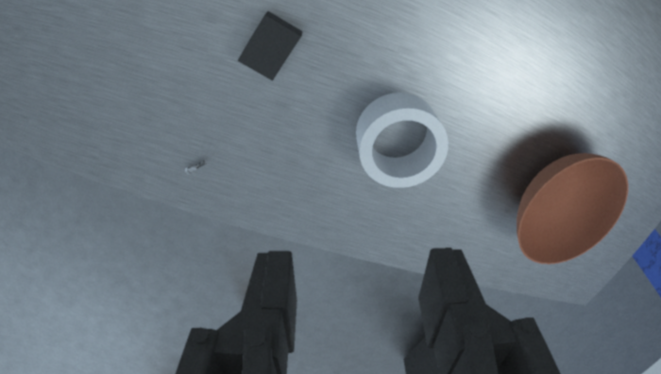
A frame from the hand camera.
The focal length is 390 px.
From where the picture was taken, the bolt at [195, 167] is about 49.0 centimetres away.
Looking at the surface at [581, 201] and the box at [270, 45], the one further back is the surface at [581, 201].
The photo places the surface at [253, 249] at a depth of 163.9 centimetres.
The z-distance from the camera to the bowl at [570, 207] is 54.8 centimetres.
